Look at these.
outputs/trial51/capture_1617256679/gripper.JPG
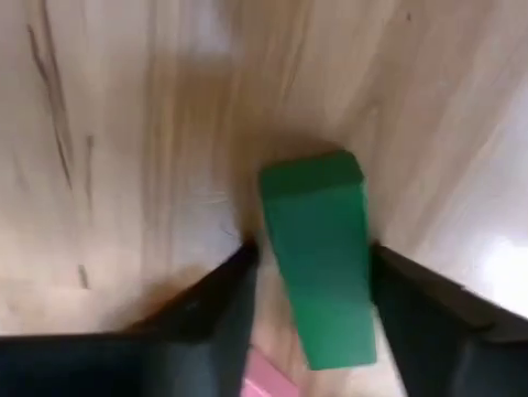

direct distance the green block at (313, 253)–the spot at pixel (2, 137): 3.0 inches
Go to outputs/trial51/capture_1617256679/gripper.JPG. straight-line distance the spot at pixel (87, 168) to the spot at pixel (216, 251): 1.6 inches
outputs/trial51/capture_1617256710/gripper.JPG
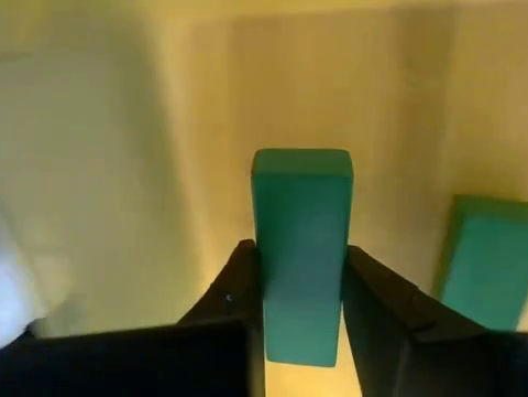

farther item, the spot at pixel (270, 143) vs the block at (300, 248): the spot at pixel (270, 143)
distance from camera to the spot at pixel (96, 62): 5.2 inches
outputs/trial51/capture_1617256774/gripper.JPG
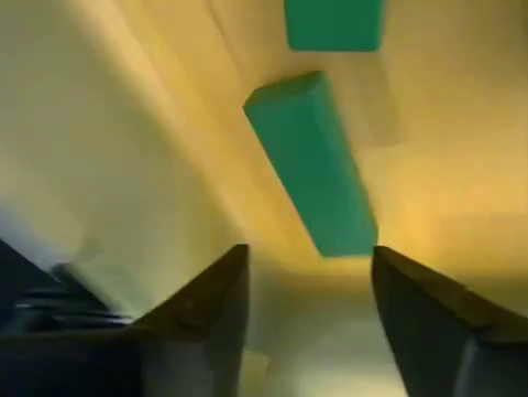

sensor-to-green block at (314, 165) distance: 4.8 inches
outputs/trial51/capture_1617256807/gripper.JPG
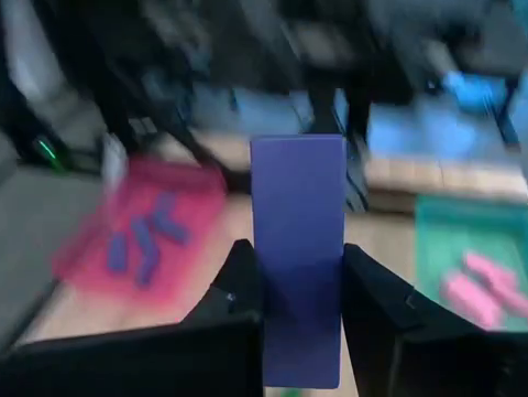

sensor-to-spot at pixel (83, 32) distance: 20.8 inches
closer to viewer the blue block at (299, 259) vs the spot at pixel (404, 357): the spot at pixel (404, 357)
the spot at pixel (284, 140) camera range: 3.4 inches
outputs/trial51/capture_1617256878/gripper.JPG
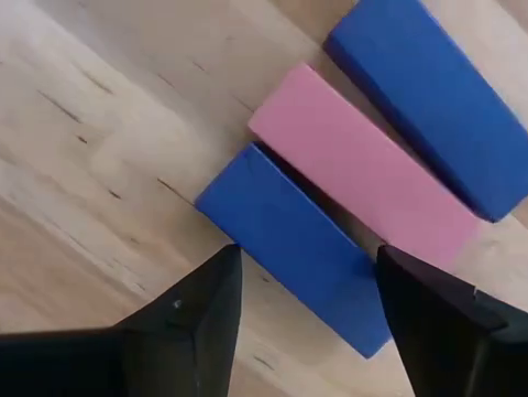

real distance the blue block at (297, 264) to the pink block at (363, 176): 1.3 inches
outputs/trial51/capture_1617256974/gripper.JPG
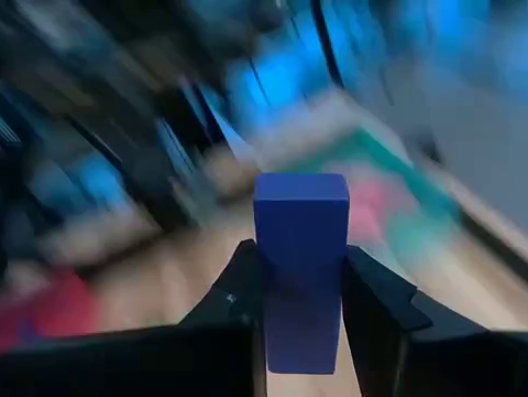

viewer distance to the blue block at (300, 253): 3.7 inches
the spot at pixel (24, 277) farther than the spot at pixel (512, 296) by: 10.3 inches
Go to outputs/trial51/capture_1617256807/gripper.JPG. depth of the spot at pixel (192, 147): 25.5 inches
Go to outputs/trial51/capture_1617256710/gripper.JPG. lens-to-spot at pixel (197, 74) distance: 4.8 inches
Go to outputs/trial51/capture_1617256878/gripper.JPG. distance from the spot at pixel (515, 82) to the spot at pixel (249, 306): 4.5 inches
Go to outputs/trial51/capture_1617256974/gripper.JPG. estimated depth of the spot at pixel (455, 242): 16.3 inches
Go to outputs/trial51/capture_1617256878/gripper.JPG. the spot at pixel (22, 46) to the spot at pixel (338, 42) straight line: 3.7 inches
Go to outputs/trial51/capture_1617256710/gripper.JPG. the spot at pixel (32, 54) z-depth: 5.6 inches
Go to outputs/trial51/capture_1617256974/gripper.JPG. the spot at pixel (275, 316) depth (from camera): 2.5 inches
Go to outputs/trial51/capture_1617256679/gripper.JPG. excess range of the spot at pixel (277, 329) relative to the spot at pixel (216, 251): 0.8 inches
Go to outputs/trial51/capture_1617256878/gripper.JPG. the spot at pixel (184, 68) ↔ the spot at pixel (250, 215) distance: 1.9 inches
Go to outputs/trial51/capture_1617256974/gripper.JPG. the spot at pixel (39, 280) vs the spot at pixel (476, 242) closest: the spot at pixel (476, 242)
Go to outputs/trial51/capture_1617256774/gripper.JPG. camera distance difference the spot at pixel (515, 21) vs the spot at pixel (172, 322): 0.9 inches
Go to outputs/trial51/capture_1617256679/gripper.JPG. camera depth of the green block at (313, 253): 3.4 inches
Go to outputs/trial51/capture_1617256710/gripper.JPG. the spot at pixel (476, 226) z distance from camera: 4.0 inches
